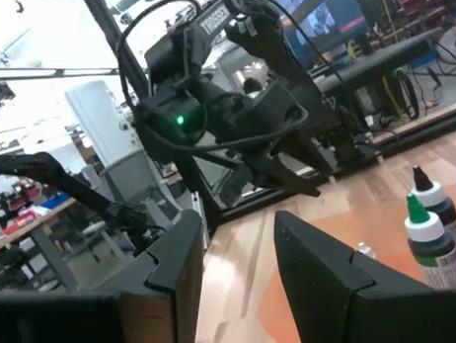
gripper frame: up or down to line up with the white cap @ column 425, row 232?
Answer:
The gripper should go down.
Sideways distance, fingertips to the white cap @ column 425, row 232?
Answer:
Looks like 17.3 centimeters right.
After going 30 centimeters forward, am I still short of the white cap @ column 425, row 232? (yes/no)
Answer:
No
